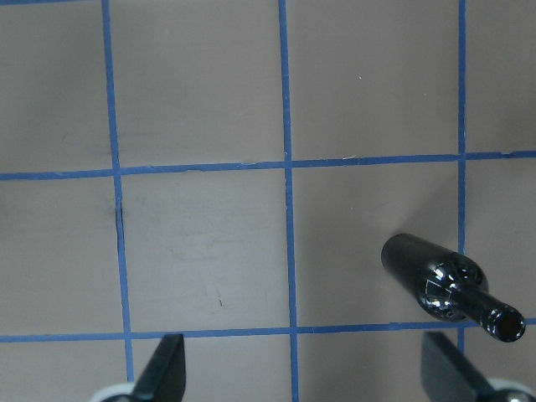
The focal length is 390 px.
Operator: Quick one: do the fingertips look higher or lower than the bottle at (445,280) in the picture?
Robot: The fingertips are lower in the picture.
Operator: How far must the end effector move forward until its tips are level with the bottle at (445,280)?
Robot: Projected onto the approach axis, the distance from the fingertips to the bottle at (445,280) comes to 21.3cm.
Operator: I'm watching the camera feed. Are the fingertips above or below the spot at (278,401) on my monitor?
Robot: The fingertips appear above the spot at (278,401) in the 2D image.
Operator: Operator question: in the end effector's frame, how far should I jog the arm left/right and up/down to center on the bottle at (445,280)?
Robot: To center the bottle at (445,280) on the tool axis, the gripper moves 15.8cm to the right and 4.2cm down.
